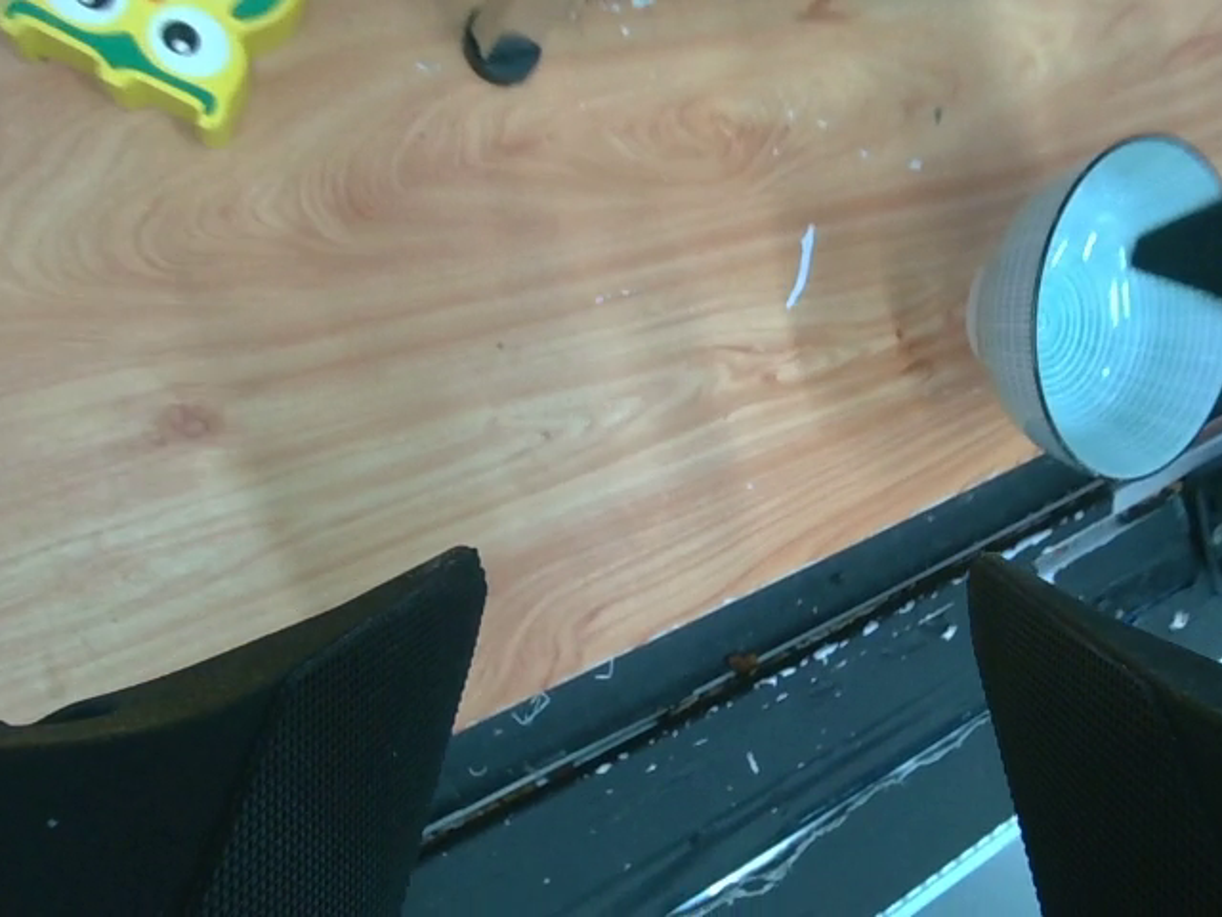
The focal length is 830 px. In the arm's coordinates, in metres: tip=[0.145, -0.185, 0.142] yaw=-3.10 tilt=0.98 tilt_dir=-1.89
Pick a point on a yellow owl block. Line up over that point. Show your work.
Yellow owl block: at (167, 48)
Where the gripper would land: (531, 525)
Gap right in the picture ~ -0.101 m
Gap up in the picture ~ 0.121 m
Picture right, in the arm's axes = (cos(yaw), sin(yaw)) = (cos(-3.10), sin(-3.10)) = (-0.999, -0.042)
Picture up, in the arm's axes = (-sin(yaw), cos(yaw)) = (0.042, -0.999)
Move = gap right * picture right + gap up * picture up = -0.101 * (-0.999, -0.042) + 0.121 * (0.042, -0.999) = (0.106, -0.117) m
Target = tip + move = (0.145, -0.185) + (0.106, -0.117) = (0.251, -0.302) m
Length of the move = sqrt(0.106**2 + (-0.117)**2) = 0.158 m
Lined up before moving (within 0.02 m)? 0.158 >= 0.02, so no
